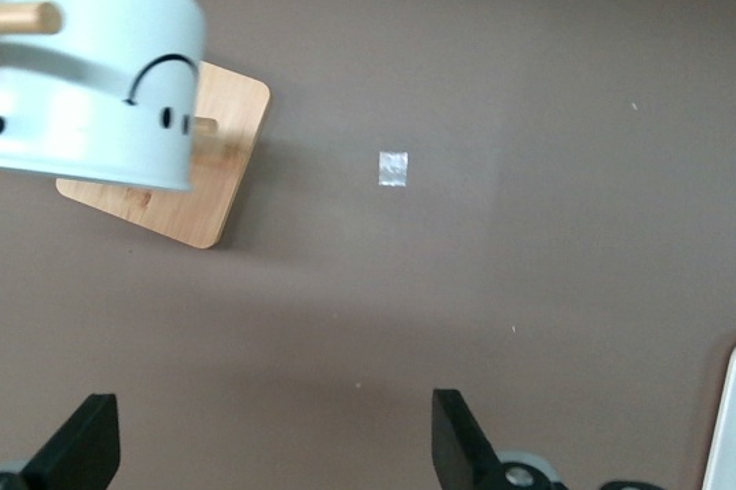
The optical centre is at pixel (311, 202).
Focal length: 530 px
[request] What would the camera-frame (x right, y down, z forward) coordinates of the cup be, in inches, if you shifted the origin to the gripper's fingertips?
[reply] (-2.9, -4.0, 1.5)
